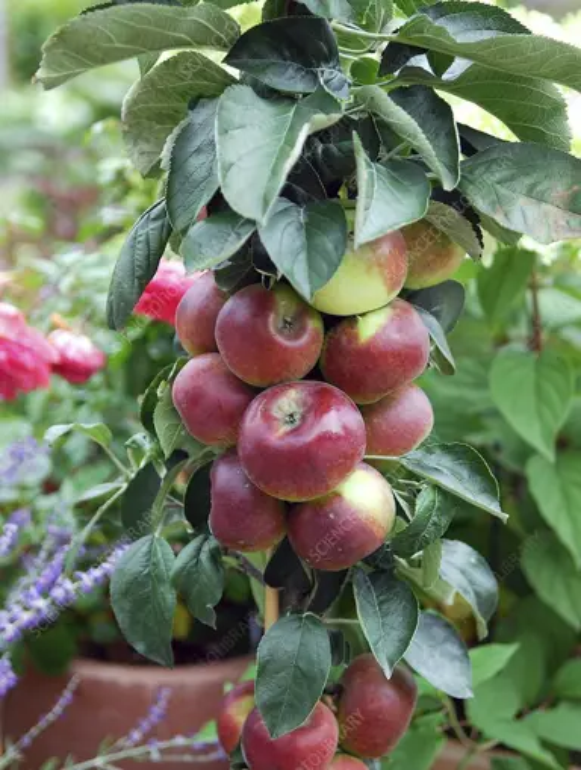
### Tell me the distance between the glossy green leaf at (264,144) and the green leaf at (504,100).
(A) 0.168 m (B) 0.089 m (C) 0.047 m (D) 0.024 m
A

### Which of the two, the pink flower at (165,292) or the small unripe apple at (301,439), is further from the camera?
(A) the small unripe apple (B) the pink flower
B

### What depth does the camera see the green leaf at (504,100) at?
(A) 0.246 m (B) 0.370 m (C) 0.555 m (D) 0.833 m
D

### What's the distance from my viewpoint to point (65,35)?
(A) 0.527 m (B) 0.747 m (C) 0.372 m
B

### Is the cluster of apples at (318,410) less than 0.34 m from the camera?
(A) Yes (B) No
B

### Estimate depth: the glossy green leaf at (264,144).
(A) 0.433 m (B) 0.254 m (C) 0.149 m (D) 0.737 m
D

